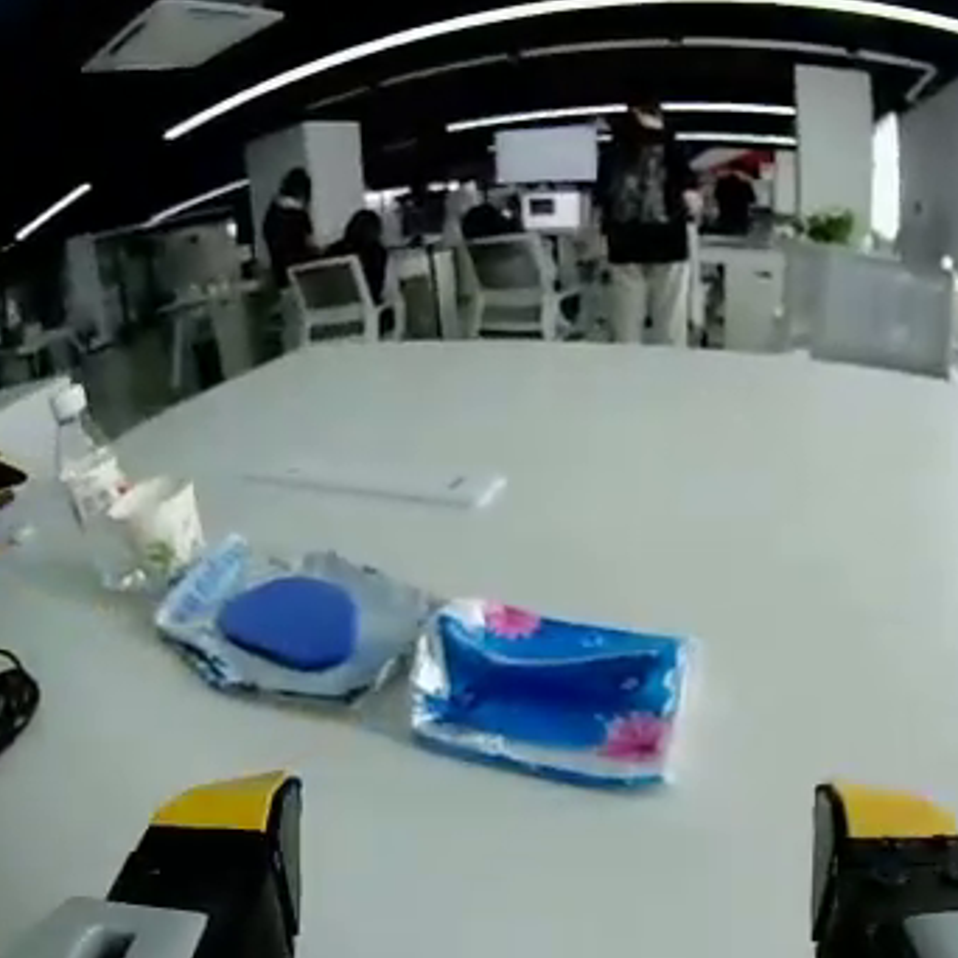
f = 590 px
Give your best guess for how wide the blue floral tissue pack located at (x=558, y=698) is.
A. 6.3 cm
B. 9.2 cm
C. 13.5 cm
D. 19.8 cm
C
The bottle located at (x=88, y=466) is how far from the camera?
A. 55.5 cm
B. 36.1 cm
B
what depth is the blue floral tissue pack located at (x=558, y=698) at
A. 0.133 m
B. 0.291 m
B
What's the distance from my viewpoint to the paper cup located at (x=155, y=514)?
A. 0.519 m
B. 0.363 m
B
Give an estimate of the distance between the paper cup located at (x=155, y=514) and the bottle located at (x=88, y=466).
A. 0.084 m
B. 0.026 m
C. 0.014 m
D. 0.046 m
A
